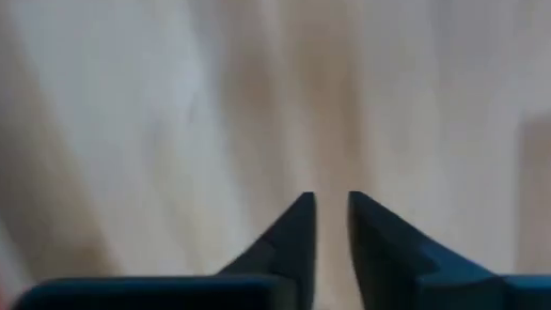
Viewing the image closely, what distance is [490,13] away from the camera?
0.555ft

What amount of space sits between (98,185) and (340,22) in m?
0.169

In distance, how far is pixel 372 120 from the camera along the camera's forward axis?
7.58 inches

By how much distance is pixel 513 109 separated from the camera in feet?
0.610

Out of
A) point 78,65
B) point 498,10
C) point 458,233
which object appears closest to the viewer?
point 498,10

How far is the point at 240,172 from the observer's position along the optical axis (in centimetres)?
20.8

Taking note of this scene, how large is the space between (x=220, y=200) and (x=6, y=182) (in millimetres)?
128

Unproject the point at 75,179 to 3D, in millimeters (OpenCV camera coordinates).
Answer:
(-119, 14, 215)

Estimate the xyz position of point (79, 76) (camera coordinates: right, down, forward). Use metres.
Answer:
(-0.106, -0.043, 0.193)

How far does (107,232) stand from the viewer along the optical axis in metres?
0.227

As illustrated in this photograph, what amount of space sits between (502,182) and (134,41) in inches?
8.92

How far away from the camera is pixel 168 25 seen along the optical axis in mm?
181

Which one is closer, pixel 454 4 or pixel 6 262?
pixel 454 4

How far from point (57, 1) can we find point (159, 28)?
5.2cm

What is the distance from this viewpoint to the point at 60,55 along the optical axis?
0.189 m

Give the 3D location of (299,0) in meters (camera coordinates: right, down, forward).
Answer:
(0.012, -0.079, 0.173)

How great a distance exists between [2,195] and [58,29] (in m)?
0.110

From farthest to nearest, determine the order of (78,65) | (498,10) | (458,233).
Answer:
(458,233)
(78,65)
(498,10)

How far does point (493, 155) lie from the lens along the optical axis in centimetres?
19.6

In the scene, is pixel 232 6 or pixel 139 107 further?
pixel 139 107

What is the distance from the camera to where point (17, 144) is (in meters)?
0.208

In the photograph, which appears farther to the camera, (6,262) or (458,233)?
(458,233)

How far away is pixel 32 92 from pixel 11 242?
0.099 m
